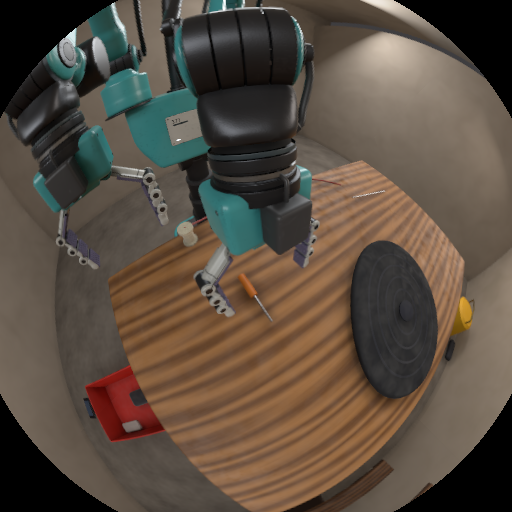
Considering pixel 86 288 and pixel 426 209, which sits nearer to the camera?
pixel 86 288

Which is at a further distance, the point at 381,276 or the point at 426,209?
the point at 426,209

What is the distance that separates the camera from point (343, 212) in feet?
1.79

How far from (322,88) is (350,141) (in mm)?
986

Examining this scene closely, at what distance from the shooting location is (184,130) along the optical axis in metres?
0.42

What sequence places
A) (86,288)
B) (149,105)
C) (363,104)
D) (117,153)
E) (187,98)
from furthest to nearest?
(363,104)
(117,153)
(86,288)
(187,98)
(149,105)

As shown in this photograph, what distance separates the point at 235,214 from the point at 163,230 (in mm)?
1566

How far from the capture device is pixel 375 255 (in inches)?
16.73

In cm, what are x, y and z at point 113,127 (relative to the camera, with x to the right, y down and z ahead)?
(-149.5, -134.8, 103.7)

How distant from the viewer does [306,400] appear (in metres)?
0.27

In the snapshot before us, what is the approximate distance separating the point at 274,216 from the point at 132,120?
0.56 m

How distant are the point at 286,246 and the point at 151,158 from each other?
0.58 metres

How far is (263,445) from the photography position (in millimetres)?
212

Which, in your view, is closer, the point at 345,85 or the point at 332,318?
the point at 332,318

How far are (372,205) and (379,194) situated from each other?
0.13 meters

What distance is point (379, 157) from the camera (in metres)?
1.72

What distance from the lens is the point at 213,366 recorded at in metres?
0.31

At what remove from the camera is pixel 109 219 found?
5.040ft

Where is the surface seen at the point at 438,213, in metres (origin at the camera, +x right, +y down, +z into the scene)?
(2.328, -0.542, 1.310)

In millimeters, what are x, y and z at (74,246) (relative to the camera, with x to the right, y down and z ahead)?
(-230, -12, 136)

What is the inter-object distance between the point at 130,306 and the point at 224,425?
0.37 metres

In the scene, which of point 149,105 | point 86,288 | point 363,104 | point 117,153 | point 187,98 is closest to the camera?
point 149,105

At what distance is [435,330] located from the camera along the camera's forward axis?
0.29 metres
